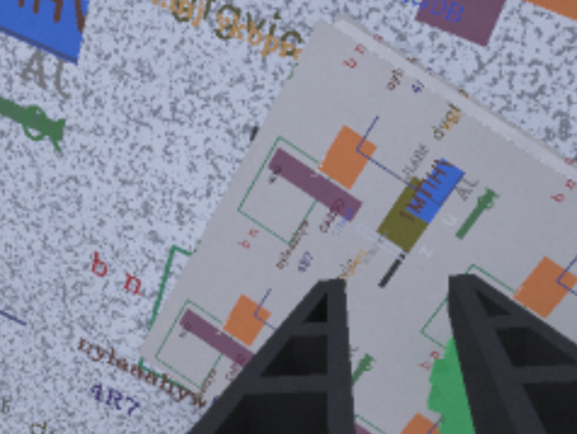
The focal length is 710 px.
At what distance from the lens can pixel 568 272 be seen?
0.196 metres

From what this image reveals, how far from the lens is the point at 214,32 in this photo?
230 millimetres

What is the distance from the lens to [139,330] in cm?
28.5

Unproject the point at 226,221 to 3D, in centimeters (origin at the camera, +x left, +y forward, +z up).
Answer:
(1.9, 22.7, -0.1)

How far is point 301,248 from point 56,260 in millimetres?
114

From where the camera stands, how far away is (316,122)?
206mm

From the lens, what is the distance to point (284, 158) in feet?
0.699

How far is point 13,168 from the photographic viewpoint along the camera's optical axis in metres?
0.277

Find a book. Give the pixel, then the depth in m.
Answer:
(546,241), 0.195 m

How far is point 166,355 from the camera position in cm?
25.5

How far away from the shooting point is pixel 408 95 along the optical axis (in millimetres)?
194

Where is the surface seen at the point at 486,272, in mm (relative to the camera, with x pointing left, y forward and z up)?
(-57, 204, -16)
